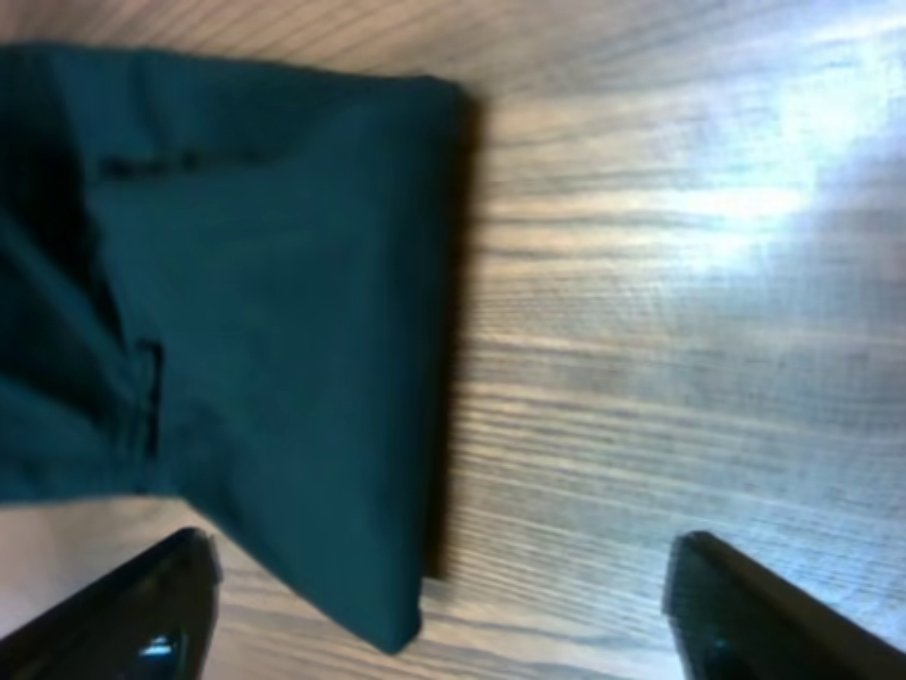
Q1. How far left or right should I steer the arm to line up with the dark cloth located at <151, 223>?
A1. Left by 12.4 cm

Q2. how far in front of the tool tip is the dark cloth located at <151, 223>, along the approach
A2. 18.3 cm

